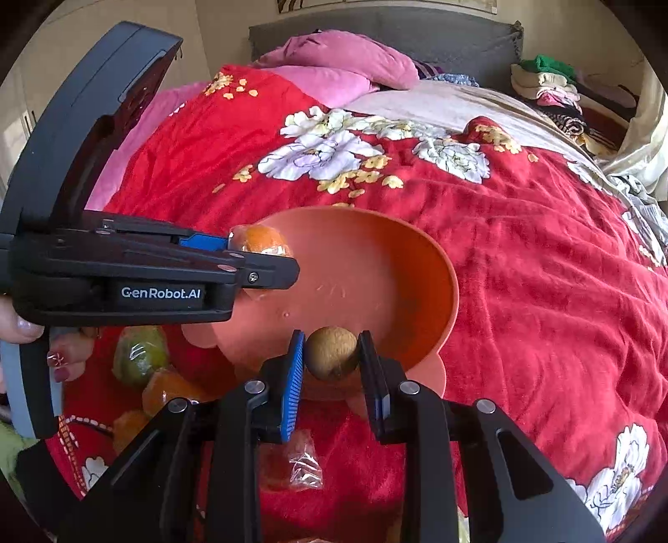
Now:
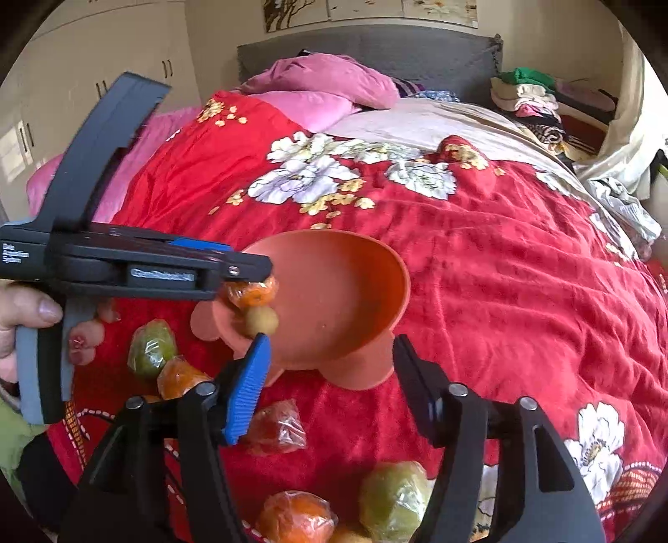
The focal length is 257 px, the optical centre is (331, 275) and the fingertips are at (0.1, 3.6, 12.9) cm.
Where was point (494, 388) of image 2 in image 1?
[545, 413]
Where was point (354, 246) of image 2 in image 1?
[385, 230]
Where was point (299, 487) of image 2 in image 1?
[313, 527]
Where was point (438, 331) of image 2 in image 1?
[485, 342]
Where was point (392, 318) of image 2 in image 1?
[443, 330]
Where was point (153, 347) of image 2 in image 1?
[139, 353]
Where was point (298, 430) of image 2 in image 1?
[312, 467]
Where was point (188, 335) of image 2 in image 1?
[181, 340]
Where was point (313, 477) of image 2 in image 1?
[331, 514]
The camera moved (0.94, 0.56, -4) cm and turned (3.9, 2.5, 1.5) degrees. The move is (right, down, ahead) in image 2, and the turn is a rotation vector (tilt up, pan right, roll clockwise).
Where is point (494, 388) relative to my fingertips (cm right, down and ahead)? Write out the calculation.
In image 1: (545, 413)
Lens distortion: too large to triangulate
Depth ≈ 12.5 cm
Right of the camera ≈ 10.2 cm
Down from the camera ≈ 7.1 cm
Offset = (right, down, depth) - fingertips = (10.2, 7.1, 12.5) - (0.1, 3.6, 12.9) = (10.1, 3.5, -0.4) cm
Between the fingers? no
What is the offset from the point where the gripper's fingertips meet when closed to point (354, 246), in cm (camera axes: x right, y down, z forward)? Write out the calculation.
In image 1: (385, 230)
Lens distortion: small
Without the rotation = (385, 230) rotated by (-3.9, -2.5, -1.5) degrees = (372, 247)
Shift in x = 372 - 354 = 18 px
Pixels from centre = 372 - 331 = 41 px
Depth = (focal length * move right - pixels from centre * move ahead) / shift = (257 * 0.94 - 41 * (-4)) / 18 = (241.58 - (-164)) / 18 = 405.58 / 18 = 22.5 cm
Right of the camera = (x - centre x) * depth / focal length = (354 - 331) * 22.5 / 257 = 2.0 cm
Down from the camera = (y - centre y) * depth / focal length = (246 - 275) * 22.5 / 257 = -2.5 cm
Offset = (right, down, depth) - fingertips = (2.0, -2.5, 22.5) - (0.1, 3.6, 12.9) = (1.9, -6.1, 9.6) cm
Between the fingers? no
